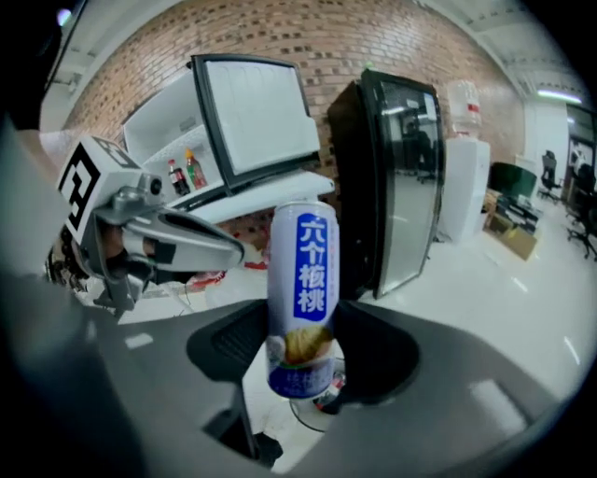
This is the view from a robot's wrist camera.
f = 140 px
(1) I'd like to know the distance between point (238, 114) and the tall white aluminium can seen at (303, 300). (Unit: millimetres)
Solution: 496 mm.
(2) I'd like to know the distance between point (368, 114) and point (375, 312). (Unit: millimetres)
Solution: 528 mm.
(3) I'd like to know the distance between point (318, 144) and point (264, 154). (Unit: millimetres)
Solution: 228 mm.
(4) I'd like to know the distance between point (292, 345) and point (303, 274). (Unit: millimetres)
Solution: 46 mm.
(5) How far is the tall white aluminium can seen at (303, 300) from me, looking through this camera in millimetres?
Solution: 79 mm.
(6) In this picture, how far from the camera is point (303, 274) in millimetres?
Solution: 82 mm.
